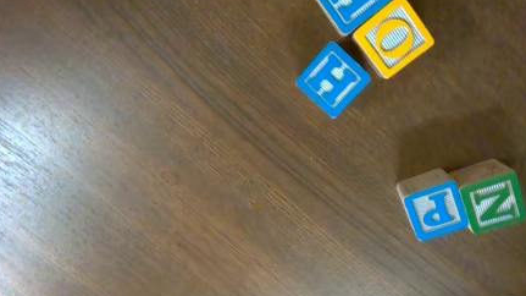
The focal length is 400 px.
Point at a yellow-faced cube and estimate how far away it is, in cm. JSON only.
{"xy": [392, 37], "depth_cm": 20.5}
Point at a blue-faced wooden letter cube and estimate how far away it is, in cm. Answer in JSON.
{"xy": [430, 193], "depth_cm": 22.4}
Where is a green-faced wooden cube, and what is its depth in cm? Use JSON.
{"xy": [486, 181], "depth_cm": 21.7}
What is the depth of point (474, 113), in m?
0.236
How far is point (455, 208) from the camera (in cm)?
22.4
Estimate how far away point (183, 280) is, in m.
0.306
